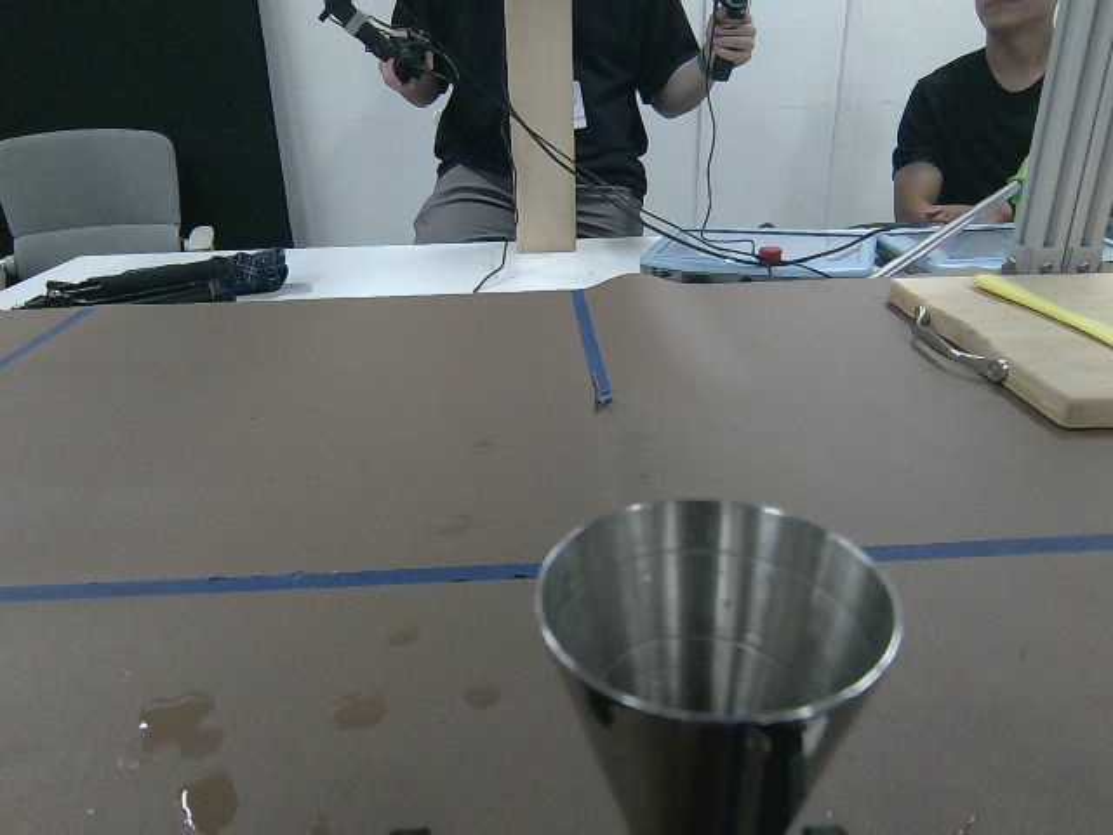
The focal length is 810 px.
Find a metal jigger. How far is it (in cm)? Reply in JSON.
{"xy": [720, 634], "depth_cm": 13.3}
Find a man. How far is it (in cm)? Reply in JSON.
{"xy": [635, 47], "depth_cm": 153.5}
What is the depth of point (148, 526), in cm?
35.5
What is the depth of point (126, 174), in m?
2.119
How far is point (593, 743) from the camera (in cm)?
10.9
